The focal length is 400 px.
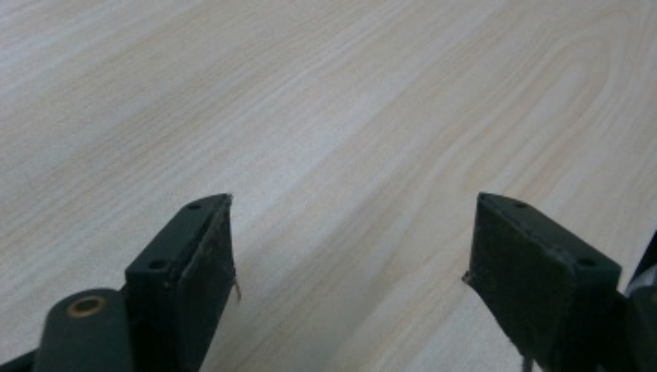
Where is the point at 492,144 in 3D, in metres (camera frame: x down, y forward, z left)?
(-0.016, 0.157, -0.064)

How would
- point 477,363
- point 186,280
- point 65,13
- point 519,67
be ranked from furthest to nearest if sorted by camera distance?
point 519,67 → point 65,13 → point 477,363 → point 186,280

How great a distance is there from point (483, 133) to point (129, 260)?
134 millimetres

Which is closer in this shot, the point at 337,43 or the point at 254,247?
the point at 254,247

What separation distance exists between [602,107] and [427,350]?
0.457 ft

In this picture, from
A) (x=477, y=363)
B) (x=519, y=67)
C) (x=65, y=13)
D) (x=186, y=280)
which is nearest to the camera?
(x=186, y=280)

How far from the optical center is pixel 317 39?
0.536ft

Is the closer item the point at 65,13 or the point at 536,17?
the point at 65,13

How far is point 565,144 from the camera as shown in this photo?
166 mm

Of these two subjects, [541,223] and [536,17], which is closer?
[541,223]

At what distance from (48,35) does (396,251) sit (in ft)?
0.469

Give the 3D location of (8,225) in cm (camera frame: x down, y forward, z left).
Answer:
(1.1, 11.0, 9.1)

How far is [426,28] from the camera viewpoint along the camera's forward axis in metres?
0.178

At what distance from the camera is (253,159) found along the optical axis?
0.135 metres

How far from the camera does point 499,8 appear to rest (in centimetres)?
19.4

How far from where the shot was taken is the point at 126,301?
0.062 metres

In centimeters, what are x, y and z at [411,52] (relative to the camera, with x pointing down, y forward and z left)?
(-5.7, 17.1, -3.5)

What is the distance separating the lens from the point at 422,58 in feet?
0.559

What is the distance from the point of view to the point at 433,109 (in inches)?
6.26

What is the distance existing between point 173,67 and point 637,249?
0.186m

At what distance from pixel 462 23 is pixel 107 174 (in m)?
0.161

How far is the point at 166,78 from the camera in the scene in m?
0.142

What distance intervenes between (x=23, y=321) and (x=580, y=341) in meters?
0.128
